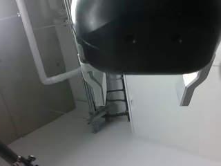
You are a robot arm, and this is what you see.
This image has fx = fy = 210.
- Can you measure the spot at pixel (69, 128) to the spot at pixel (145, 82)? (in meters)
= 1.13
- Depth estimate for the spot at pixel (220, 132), please. (in meters)
= 1.33
- I'd like the distance from the camera to the spot at pixel (27, 140). (in meters)
= 2.23
- Estimate the true distance between the spot at pixel (66, 140) and the spot at pixel (220, 132). (in meters)
= 1.41
- Now find how far the spot at pixel (27, 140) is from the spot at pixel (67, 107). (in meters)
= 0.70
- How far away from the viewer does the spot at pixel (66, 13) sit? (in meters)
= 2.31
- Depth reading at the spot at pixel (69, 128)? (in meters)
= 2.32
